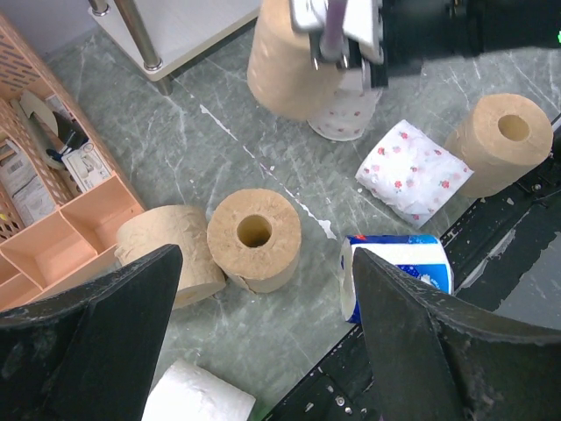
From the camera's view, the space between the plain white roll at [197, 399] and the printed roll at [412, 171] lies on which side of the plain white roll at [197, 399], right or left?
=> right
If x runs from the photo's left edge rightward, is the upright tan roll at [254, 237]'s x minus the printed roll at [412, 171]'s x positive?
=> no
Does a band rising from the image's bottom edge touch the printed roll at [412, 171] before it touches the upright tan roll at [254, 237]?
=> no
